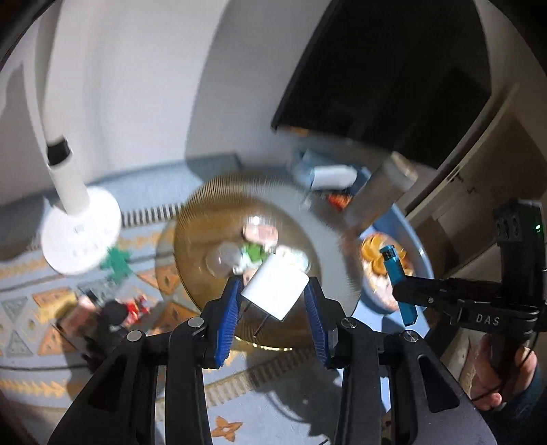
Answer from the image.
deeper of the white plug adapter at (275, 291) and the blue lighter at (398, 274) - the blue lighter
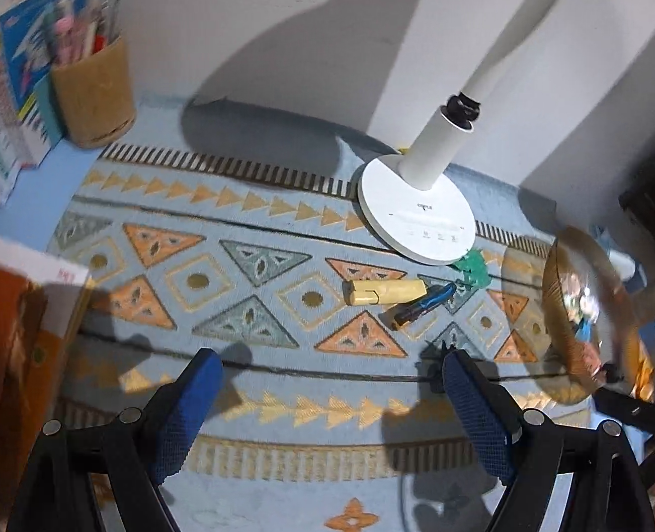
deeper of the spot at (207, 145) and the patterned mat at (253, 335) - the spot at (207, 145)
